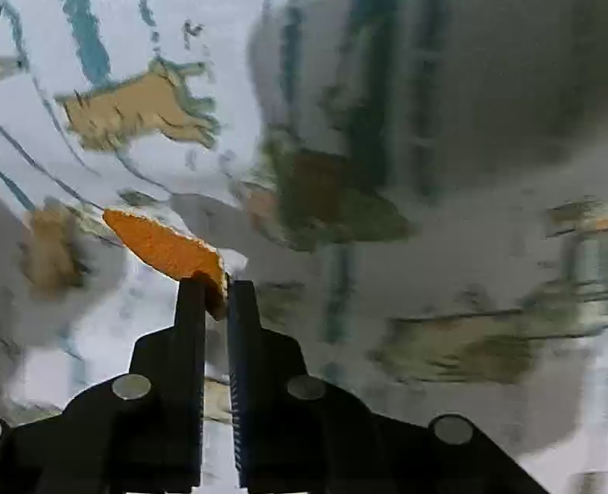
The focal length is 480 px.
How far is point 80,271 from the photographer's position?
7.25 inches

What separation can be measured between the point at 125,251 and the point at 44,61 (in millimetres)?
94

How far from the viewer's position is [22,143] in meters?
0.130

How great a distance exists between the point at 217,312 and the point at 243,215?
0.038 metres

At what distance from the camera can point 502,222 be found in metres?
0.146

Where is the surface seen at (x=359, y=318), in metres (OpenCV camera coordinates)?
(0.019, 0.024, 0.159)

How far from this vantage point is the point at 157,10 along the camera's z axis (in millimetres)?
95

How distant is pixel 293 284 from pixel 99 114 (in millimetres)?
86

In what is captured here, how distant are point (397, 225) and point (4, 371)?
186 mm

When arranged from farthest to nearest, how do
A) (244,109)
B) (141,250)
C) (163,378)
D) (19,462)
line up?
1. (141,250)
2. (244,109)
3. (163,378)
4. (19,462)

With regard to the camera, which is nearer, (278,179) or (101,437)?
(101,437)

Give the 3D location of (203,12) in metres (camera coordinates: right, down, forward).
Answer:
(-0.021, -0.051, 0.095)

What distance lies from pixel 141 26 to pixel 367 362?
0.403 ft

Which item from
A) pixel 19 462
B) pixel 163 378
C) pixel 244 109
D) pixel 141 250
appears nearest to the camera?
pixel 19 462

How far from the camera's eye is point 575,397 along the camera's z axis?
0.476ft

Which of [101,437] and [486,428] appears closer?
[101,437]

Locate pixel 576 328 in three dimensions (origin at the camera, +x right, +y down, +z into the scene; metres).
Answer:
(0.092, 0.030, 0.140)

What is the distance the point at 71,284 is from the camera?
0.185 m

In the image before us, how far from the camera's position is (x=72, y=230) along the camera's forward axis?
0.593 feet

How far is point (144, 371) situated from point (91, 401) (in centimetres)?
1.4

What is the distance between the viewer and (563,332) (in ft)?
0.462

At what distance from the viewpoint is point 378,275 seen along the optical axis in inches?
6.25
